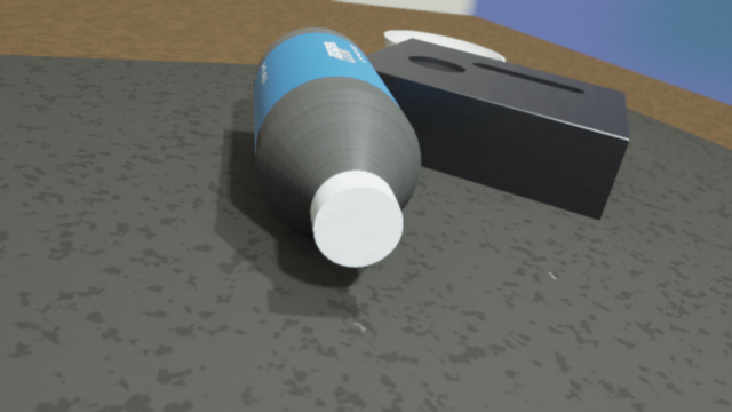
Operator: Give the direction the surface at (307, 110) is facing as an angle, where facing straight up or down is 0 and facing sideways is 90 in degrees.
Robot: Roughly 46°
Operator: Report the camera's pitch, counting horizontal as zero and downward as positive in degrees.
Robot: Roughly 24°
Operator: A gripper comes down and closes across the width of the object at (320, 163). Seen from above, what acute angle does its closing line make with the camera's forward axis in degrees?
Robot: Roughly 81°
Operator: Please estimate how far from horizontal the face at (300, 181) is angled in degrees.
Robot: Roughly 83°
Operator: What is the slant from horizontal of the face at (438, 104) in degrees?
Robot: Roughly 90°
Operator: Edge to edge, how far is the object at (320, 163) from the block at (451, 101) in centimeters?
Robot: Roughly 0.6 cm
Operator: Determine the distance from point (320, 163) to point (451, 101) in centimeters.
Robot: Roughly 15.6 cm
